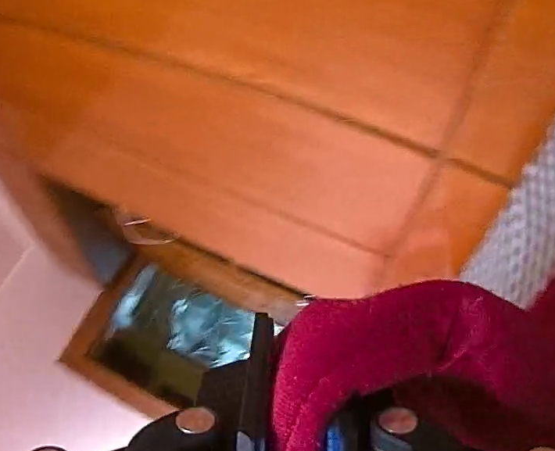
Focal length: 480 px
the spot at (103, 228) depth from viewpoint - 2.171 m
the spot at (390, 148) compared to the spot at (403, 271), nearer - the spot at (390, 148)
which nearer the spot at (233, 211) vs the spot at (244, 98) - the spot at (244, 98)
depth difference (the spot at (384, 277) farther than the spot at (460, 92)) - 0.492 m
the spot at (384, 277) to the spot at (403, 271) dist - 0.065 m
